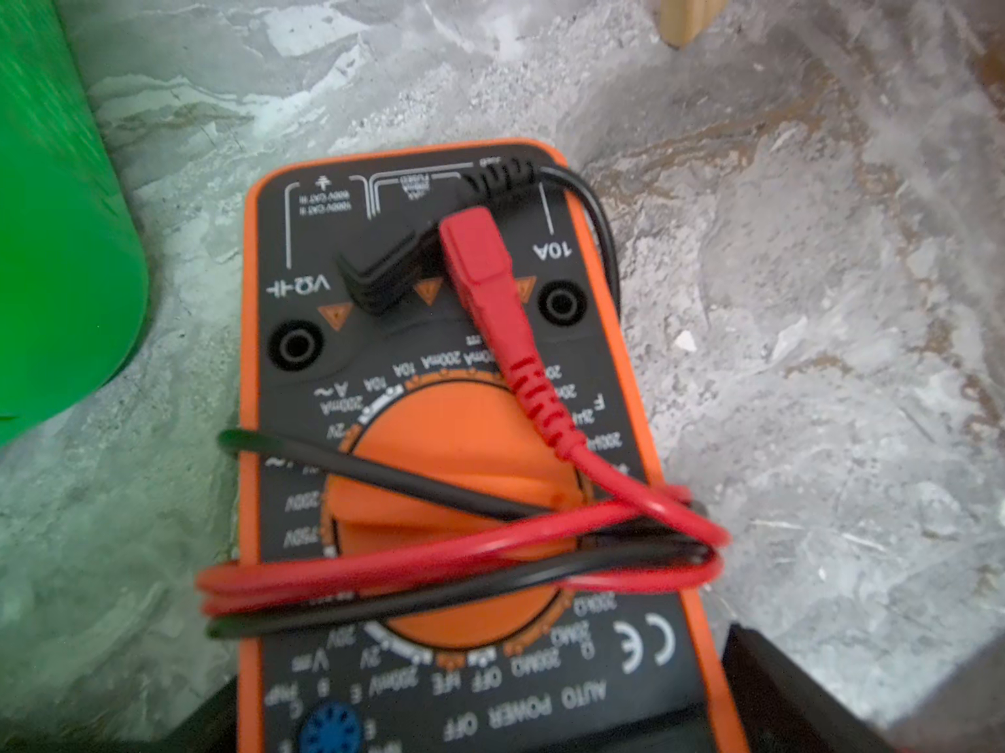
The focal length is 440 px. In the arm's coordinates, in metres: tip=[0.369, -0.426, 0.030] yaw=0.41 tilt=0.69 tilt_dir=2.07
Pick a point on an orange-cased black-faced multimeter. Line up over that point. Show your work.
Orange-cased black-faced multimeter: at (444, 435)
Where the gripper would land: (517, 649)
Offset right in the picture ≈ -0.009 m
Offset up in the picture ≈ 0.039 m
Picture right, in the arm's axes = (cos(yaw), sin(yaw)) = (cos(0.41), sin(0.41)) = (0.917, 0.399)
Picture up, in the arm's axes = (-sin(yaw), cos(yaw)) = (-0.399, 0.917)
Move = offset right × picture right + offset up × picture up = -0.009 × (0.917, 0.399) + 0.039 × (-0.399, 0.917) = (-0.024, 0.032) m
Goal = tip + move = (0.369, -0.426) + (-0.024, 0.032) = (0.345, -0.394) m
Length of the move = √((-0.024)² + 0.032²) = 0.040 m
Lined up already (within 0.02 m)? 0.040 ≥ 0.02, so no
